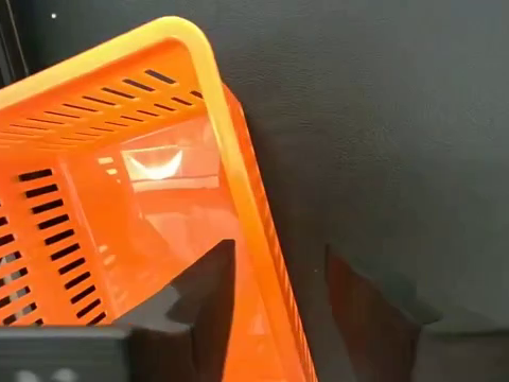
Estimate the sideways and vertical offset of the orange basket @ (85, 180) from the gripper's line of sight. 9.0 cm to the left; 0.5 cm up
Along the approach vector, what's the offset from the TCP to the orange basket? 6.2 cm
